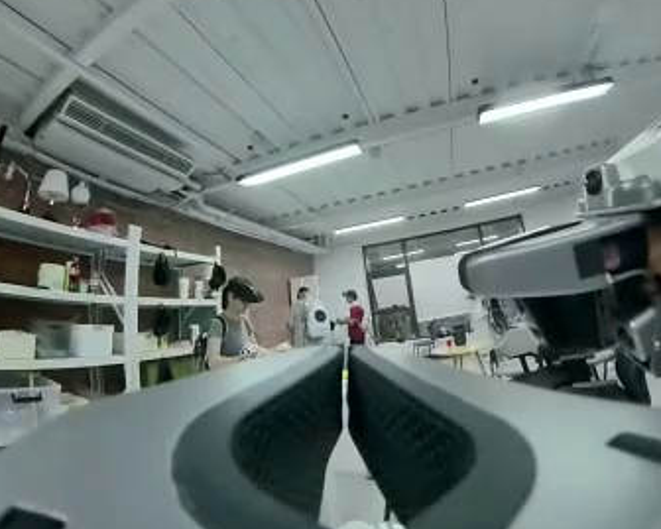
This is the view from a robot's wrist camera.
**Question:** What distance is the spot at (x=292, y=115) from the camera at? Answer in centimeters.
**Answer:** roughly 231.0 cm

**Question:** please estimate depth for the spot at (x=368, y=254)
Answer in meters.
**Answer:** roughly 5.170 m

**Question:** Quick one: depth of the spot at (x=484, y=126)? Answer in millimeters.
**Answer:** roughly 2739 mm

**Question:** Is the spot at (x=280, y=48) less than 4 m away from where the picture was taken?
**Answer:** yes

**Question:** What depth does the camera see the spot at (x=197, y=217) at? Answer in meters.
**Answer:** roughly 3.423 m

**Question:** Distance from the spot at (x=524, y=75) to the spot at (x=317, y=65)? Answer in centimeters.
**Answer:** roughly 180.6 cm

